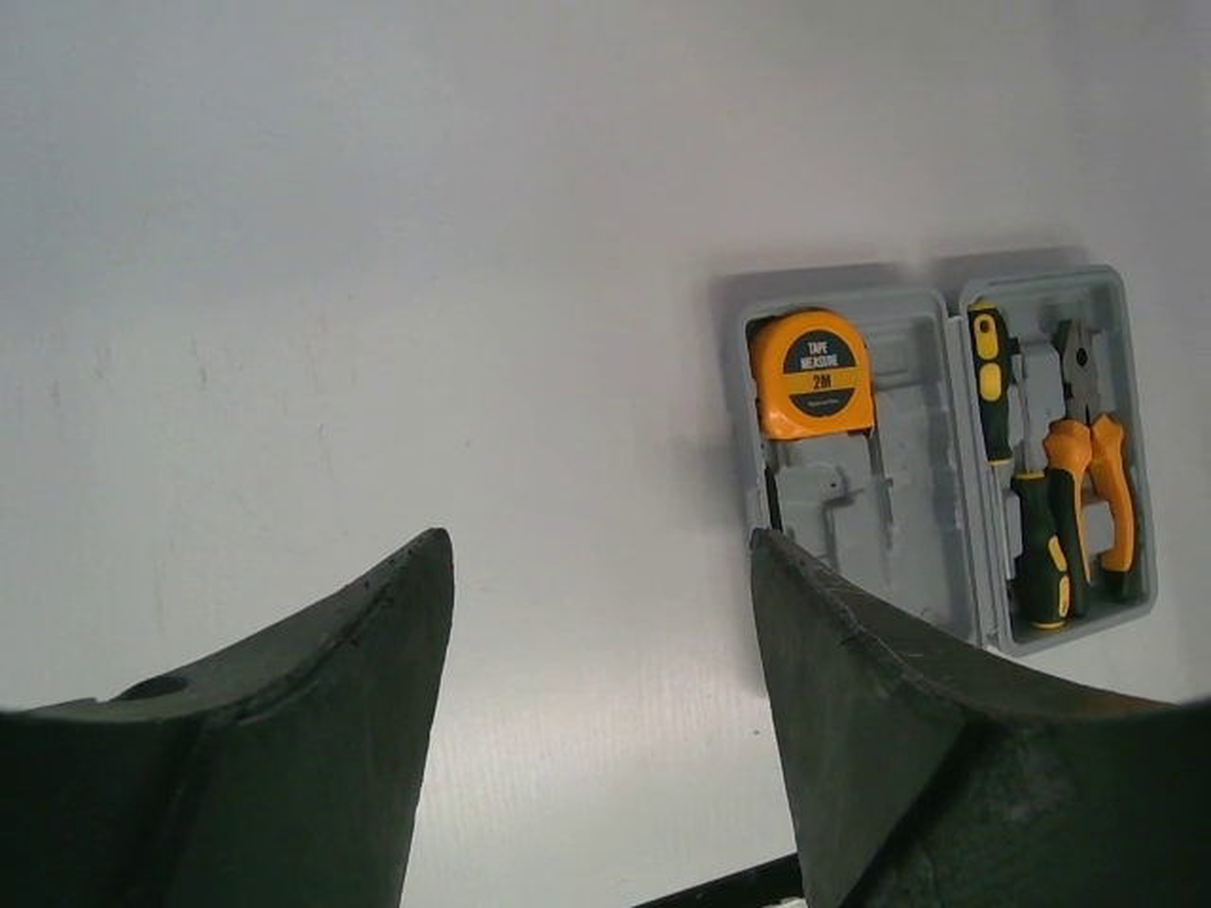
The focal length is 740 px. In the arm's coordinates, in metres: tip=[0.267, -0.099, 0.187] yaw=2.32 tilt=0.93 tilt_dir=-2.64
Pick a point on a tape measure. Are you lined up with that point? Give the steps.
Tape measure: pixel (812, 375)
Spot straight below the gripper: (475, 505)
Gap right in the image: about 0.151 m
Gap up in the image: about 0.058 m
Image right, in the arm's axes = (cos(yaw), sin(yaw)) = (cos(2.32), sin(2.32)) = (-0.681, 0.732)
Image up, in the arm's axes = (-sin(yaw), cos(yaw)) = (-0.732, -0.681)
Move = gap right * image right + gap up * image up = 0.151 * (-0.681, 0.732) + 0.058 * (-0.732, -0.681) = (-0.145, 0.071) m
New position = tip + move = (0.267, -0.099) + (-0.145, 0.071) = (0.122, -0.028) m
Distance to move = sqrt((-0.145)^2 + 0.071^2) = 0.161 m
Lined up (within 0.02 m)? 0.161 >= 0.02, so no
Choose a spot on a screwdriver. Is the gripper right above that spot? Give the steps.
Screwdriver: pixel (1045, 549)
Spot straight below the gripper: (475, 505)
Gap right in the image: about 0.299 m
Gap up in the image: about -0.030 m
Image right, in the arm's axes = (cos(yaw), sin(yaw)) = (cos(2.32), sin(2.32)) = (-0.681, 0.732)
Image up, in the arm's axes = (-sin(yaw), cos(yaw)) = (-0.732, -0.681)
Move = gap right * image right + gap up * image up = 0.299 * (-0.681, 0.732) + (-0.030) * (-0.732, -0.681) = (-0.182, 0.239) m
New position = tip + move = (0.267, -0.099) + (-0.182, 0.239) = (0.085, 0.140) m
Distance to move = sqrt((-0.182)^2 + 0.239^2) = 0.300 m
Lined up (within 0.02 m)? 0.300 >= 0.02, so no
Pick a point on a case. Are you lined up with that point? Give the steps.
Case: pixel (909, 513)
Spot straight below the gripper: (475, 505)
Gap right in the image: about 0.218 m
Gap up in the image: about -0.009 m
Image right, in the arm's axes = (cos(yaw), sin(yaw)) = (cos(2.32), sin(2.32)) = (-0.681, 0.732)
Image up, in the arm's axes = (-sin(yaw), cos(yaw)) = (-0.732, -0.681)
Move = gap right * image right + gap up * image up = 0.218 * (-0.681, 0.732) + (-0.009) * (-0.732, -0.681) = (-0.142, 0.166) m
New position = tip + move = (0.267, -0.099) + (-0.142, 0.166) = (0.125, 0.067) m
Distance to move = sqrt((-0.142)^2 + 0.166^2) = 0.218 m
Lined up (within 0.02 m)? 0.218 >= 0.02, so no
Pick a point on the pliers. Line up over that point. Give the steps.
Pliers: pixel (1098, 475)
Spot straight below the gripper: (475, 505)
Gap right in the image: about 0.344 m
Gap up in the image: about 0.010 m
Image right, in the arm's axes = (cos(yaw), sin(yaw)) = (cos(2.32), sin(2.32)) = (-0.681, 0.732)
Image up, in the arm's axes = (-sin(yaw), cos(yaw)) = (-0.732, -0.681)
Move = gap right * image right + gap up * image up = 0.344 * (-0.681, 0.732) + 0.010 * (-0.732, -0.681) = (-0.242, 0.245) m
New position = tip + move = (0.267, -0.099) + (-0.242, 0.245) = (0.025, 0.146) m
Distance to move = sqrt((-0.242)^2 + 0.245^2) = 0.344 m
Lined up to begin with (within 0.02 m)? 0.344 >= 0.02, so no
